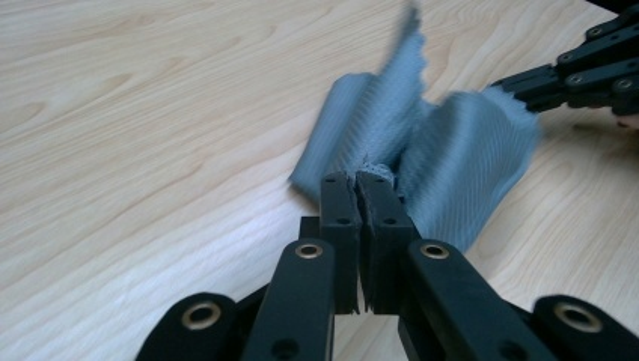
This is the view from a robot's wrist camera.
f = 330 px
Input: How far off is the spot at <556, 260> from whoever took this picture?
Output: 0.165 meters
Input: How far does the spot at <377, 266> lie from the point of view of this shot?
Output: 0.079 meters
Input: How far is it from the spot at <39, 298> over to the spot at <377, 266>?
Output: 0.138 meters
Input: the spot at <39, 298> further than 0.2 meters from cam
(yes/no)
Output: no
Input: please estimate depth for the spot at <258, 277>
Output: 0.144 meters
